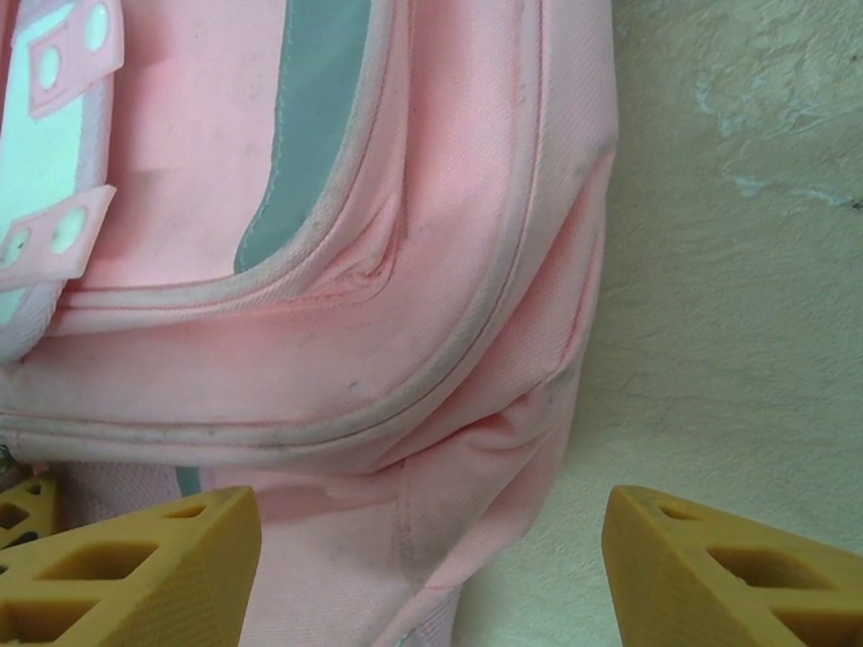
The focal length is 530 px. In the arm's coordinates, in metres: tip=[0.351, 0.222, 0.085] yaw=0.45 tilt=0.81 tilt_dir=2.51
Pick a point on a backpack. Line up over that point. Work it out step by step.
Backpack: pixel (301, 225)
Spot straight below the gripper: (507, 503)
Error right in the image ≈ -0.028 m
Error up in the image ≈ 0.059 m
Image right, in the arm's axes = (cos(yaw), sin(yaw)) = (cos(0.45), sin(0.45)) = (0.900, 0.435)
Image up, in the arm's axes = (-sin(yaw), cos(yaw)) = (-0.435, 0.900)
Move = error right × image right + error up × image up = -0.028 × (0.900, 0.435) + 0.059 × (-0.435, 0.900) = (-0.051, 0.041) m
Target = tip + move = (0.351, 0.222) + (-0.051, 0.041) = (0.300, 0.263) m
Length of the move = √((-0.051)² + 0.041²) = 0.065 m
Lined up already (within 0.02 m)? 0.065 ≥ 0.02, so no
